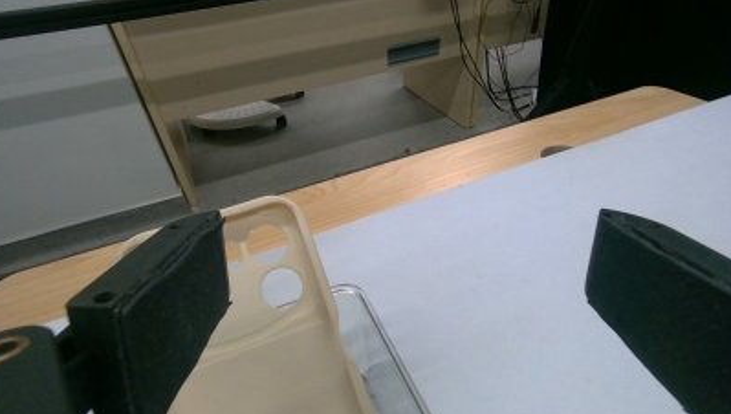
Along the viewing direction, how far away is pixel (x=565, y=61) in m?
About 1.3 metres
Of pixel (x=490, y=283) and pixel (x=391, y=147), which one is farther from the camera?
Pixel (x=391, y=147)
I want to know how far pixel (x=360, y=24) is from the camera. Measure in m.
About 1.3 metres
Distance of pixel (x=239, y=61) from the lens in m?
About 1.2 metres
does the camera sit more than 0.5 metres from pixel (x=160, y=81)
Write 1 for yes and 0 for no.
1
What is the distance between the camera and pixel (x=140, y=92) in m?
About 1.2 metres
